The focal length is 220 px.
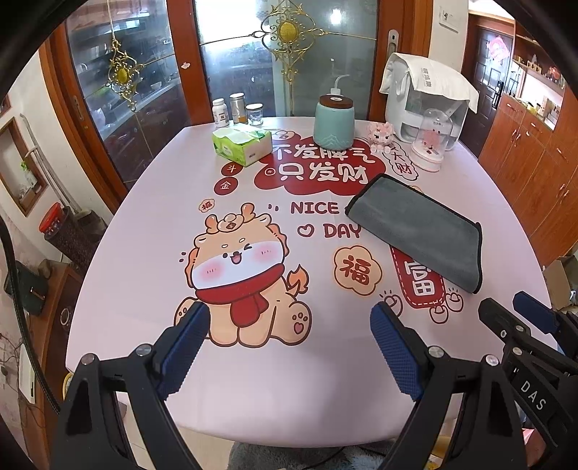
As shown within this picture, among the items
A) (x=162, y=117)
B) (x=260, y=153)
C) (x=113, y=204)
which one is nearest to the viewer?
(x=260, y=153)

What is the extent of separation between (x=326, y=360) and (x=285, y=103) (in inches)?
33.21

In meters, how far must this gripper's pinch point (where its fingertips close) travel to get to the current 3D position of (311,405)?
0.202

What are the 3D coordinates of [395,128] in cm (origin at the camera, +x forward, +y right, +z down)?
(58.6, 34.7, -37.5)

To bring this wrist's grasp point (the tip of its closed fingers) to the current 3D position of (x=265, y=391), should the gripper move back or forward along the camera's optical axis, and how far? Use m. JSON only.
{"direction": "forward", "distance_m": 0.115}

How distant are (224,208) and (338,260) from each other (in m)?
0.250

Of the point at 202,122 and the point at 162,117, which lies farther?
the point at 162,117

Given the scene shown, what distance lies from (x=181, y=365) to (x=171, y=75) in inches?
98.74

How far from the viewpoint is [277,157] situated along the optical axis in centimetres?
54.4

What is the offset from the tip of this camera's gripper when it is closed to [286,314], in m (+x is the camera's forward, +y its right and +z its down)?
(0.178, -0.001, 0.065)

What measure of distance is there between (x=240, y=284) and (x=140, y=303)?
0.625ft

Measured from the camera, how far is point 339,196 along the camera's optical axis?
44.7 cm

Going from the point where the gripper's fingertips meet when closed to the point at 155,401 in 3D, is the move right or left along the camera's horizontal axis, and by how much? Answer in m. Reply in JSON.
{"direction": "left", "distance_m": 0.039}

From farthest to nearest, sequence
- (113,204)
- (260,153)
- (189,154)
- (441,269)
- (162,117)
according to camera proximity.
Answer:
1. (162,117)
2. (113,204)
3. (189,154)
4. (260,153)
5. (441,269)

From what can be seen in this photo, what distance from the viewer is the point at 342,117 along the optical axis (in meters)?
0.475

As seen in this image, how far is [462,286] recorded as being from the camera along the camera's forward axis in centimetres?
30.1

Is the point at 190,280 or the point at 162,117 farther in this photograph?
the point at 162,117

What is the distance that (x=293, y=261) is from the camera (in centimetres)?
36.1

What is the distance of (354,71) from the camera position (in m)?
0.584

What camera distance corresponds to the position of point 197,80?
59.1cm

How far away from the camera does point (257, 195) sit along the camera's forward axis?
45.8 centimetres

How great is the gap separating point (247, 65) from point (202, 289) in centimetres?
73.7

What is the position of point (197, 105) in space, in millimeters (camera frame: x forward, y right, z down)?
(674, -340, -530)

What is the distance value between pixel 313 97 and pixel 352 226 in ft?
1.978

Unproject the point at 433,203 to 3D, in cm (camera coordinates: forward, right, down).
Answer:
(42.1, 33.3, -9.4)

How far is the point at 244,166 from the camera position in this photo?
1.718 ft

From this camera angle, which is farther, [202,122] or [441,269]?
[202,122]
